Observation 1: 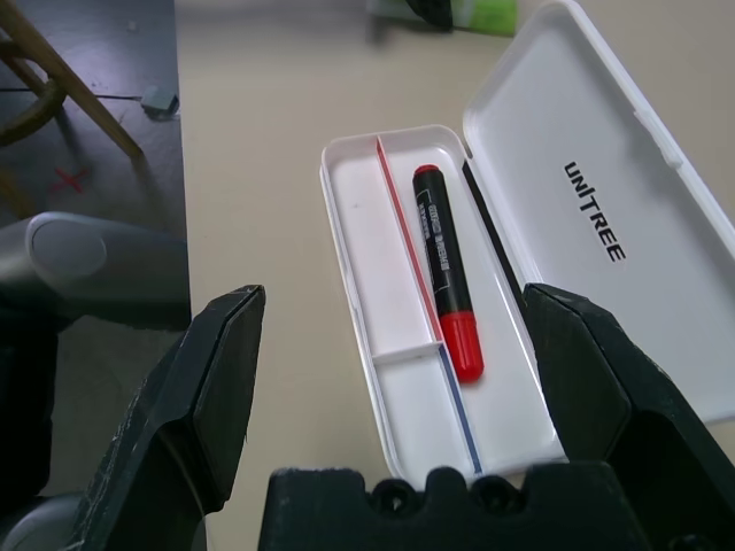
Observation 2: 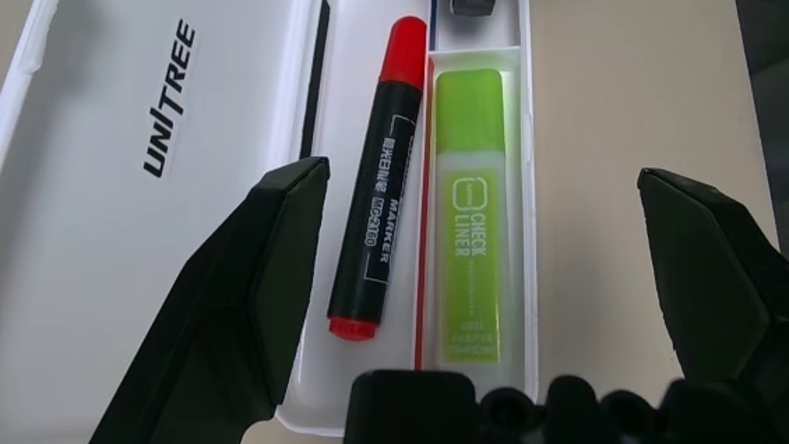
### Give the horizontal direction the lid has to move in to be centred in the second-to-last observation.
Left

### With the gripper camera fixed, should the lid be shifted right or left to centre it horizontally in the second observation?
Right

